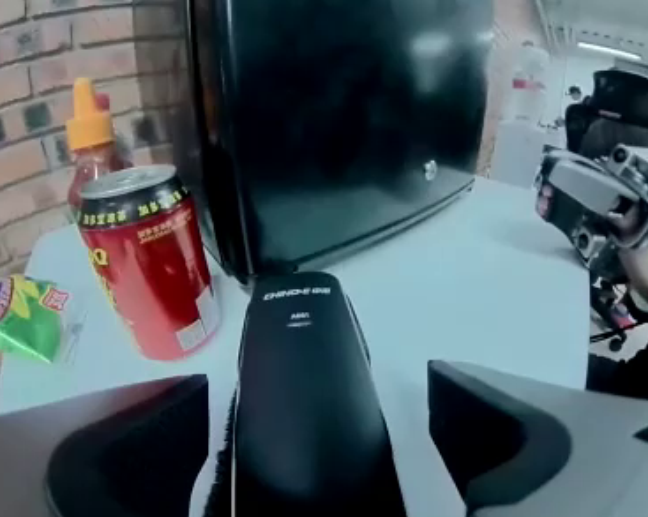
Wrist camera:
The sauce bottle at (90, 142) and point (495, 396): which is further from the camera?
The sauce bottle at (90, 142) is the farther one.
